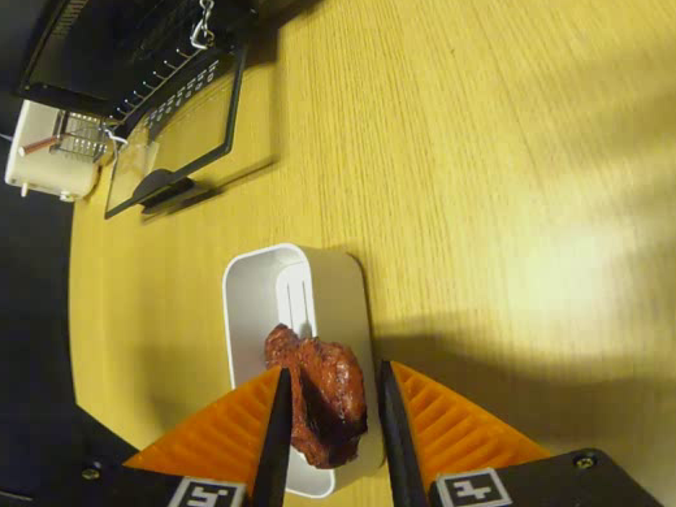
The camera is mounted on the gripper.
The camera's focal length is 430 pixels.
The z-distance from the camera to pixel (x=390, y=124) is 22.4 cm.
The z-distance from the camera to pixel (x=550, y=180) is 16.2 cm.
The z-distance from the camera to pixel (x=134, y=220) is 48.1 cm.
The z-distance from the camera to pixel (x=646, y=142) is 13.0 cm.
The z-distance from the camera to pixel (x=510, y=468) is 7.7 cm.
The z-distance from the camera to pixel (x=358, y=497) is 22.0 cm.
